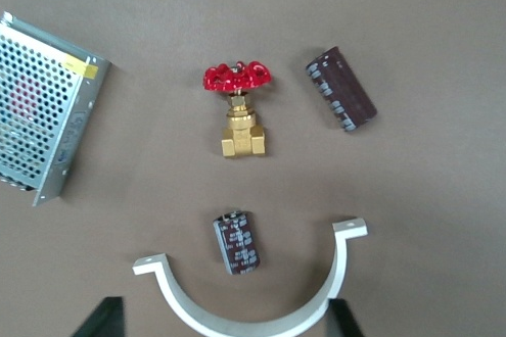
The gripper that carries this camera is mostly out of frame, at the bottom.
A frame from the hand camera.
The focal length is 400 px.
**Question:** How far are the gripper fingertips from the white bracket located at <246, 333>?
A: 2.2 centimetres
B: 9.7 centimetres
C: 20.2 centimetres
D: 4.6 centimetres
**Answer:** C

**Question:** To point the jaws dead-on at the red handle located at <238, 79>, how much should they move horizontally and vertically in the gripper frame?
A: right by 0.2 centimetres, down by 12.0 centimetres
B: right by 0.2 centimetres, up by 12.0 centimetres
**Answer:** B

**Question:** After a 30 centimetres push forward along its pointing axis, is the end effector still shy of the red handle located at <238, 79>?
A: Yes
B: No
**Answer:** B

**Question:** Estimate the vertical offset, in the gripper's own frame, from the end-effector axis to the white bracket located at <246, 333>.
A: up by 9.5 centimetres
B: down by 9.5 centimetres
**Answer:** B

